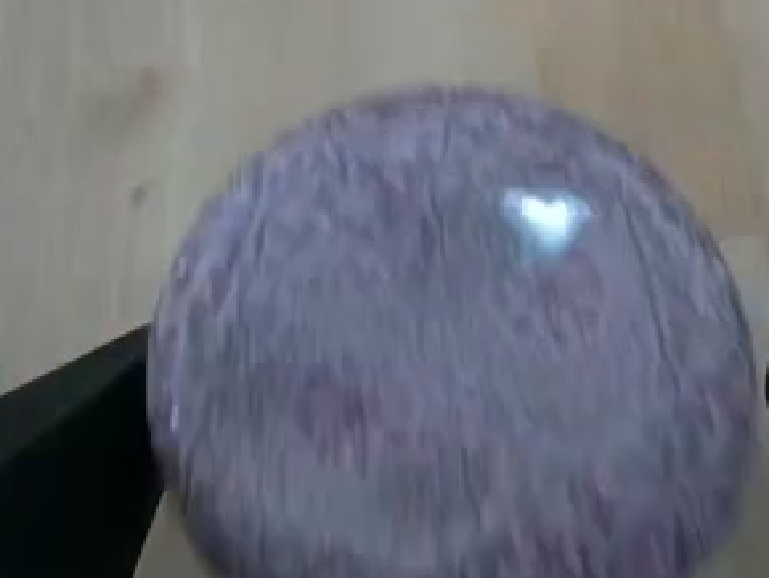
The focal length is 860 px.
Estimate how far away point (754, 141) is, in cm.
15.8
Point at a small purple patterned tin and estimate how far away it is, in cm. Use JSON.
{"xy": [449, 388], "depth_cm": 8.2}
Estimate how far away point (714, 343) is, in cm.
8.5
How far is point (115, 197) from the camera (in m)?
0.150
